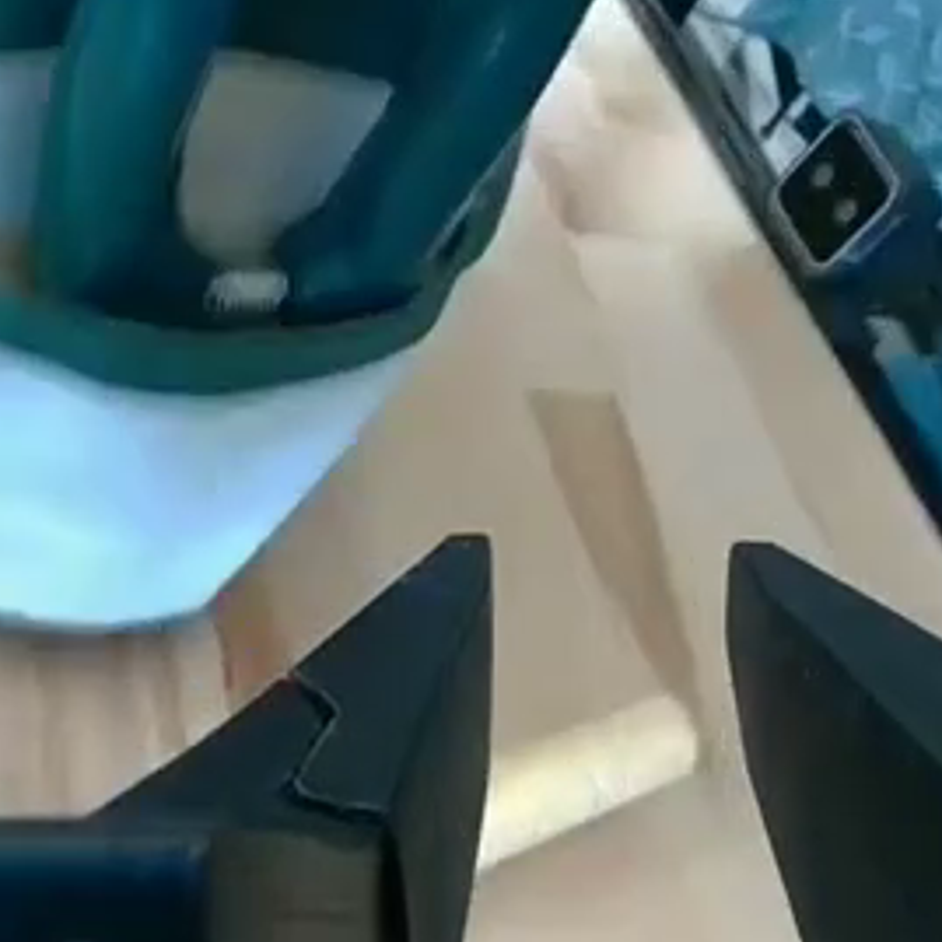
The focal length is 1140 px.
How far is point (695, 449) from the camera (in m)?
0.330
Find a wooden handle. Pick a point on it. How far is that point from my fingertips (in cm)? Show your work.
Where the fingertips would meet: at (610, 603), depth ≈ 11.0 cm
Wooden handle: at (572, 779), depth ≈ 21.8 cm
Forward = object depth - fingertip depth = 21.8 - 11.0 = 10.8 cm
Right of the fingertips ≈ 0.3 cm
Down from the fingertips ≈ 5.3 cm
Distance = sqrt(forward^2 + right^2 + down^2) = sqrt(10.8^2 + 0.3^2 + 5.3^2) = 12.0 cm
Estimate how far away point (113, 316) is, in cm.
13.5
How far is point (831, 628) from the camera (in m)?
0.084
